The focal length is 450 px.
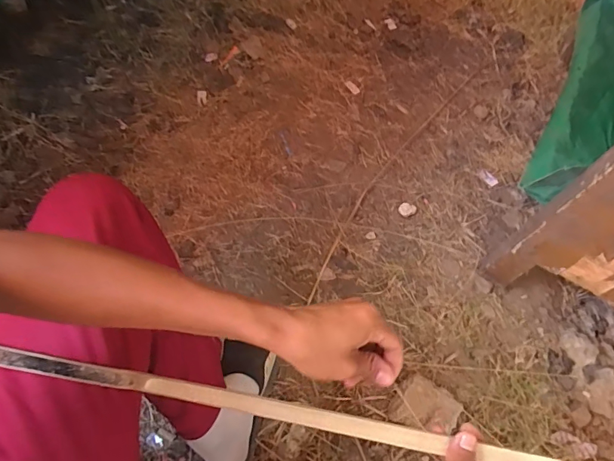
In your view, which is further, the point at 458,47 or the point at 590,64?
the point at 458,47

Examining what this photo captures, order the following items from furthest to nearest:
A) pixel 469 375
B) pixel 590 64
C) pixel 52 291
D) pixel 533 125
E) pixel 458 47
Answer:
pixel 458 47 → pixel 533 125 → pixel 590 64 → pixel 469 375 → pixel 52 291

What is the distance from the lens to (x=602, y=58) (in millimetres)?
919

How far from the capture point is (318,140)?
1.061m

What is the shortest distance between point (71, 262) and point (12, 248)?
0.047 m

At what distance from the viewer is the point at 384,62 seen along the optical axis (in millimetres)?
1165

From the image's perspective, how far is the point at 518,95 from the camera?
3.660ft

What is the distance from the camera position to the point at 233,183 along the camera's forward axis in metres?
0.995

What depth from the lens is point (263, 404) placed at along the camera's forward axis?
0.415 m

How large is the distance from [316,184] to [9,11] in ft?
2.969

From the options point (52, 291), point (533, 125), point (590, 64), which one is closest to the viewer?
point (52, 291)

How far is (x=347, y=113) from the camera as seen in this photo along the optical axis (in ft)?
3.591

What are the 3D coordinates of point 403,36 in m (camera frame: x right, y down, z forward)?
(0.263, -0.531, 1.209)

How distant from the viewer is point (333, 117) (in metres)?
1.089

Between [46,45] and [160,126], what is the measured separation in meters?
0.379

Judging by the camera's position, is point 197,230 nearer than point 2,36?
Yes

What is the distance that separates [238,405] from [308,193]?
0.620 metres

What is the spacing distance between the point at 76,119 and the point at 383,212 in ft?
2.448

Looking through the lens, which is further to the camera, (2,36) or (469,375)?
(2,36)

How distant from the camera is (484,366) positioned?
2.532ft

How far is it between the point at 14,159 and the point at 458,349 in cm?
99.7

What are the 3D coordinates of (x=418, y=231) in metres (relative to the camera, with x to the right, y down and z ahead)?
(0.237, 0.003, 0.936)

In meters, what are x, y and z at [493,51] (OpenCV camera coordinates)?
(0.509, -0.486, 1.193)
